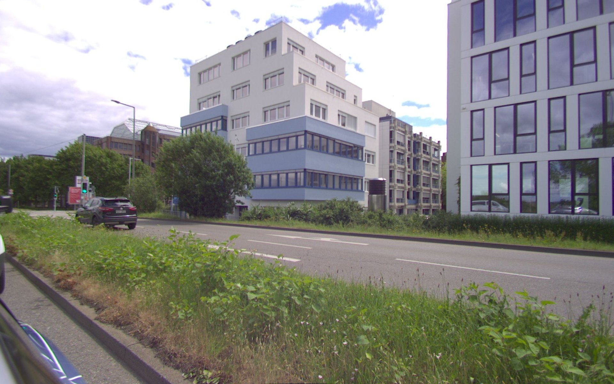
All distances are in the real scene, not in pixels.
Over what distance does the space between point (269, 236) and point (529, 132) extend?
16.8m

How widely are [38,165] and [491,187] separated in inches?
3447

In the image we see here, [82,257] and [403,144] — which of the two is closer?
[82,257]

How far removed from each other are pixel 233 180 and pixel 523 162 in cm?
1781

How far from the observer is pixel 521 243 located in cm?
931

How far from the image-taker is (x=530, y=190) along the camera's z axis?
61.7ft

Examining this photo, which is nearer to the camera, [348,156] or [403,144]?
[348,156]

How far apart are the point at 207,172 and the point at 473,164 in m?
17.1

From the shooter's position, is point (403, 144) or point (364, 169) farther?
point (403, 144)

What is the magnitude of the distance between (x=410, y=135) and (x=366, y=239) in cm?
6097

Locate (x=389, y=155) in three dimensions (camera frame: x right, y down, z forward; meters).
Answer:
(15.76, -6.26, 58.01)

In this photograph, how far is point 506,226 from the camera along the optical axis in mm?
18594

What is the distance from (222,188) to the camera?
21.7 meters

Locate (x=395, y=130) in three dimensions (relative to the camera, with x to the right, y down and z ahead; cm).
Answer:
(1702, -1077, 5839)

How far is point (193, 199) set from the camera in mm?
20632

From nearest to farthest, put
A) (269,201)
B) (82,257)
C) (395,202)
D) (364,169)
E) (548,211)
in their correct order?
(82,257), (548,211), (269,201), (364,169), (395,202)

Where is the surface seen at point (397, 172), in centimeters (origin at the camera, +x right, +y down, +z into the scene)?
(1779, -343, 5953)

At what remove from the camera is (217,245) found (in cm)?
1031

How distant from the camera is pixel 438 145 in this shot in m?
77.6

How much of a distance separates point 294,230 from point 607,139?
17081 millimetres

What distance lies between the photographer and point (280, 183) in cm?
3360

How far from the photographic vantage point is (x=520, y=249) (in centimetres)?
899

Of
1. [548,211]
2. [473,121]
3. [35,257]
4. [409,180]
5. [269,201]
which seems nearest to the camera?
[35,257]
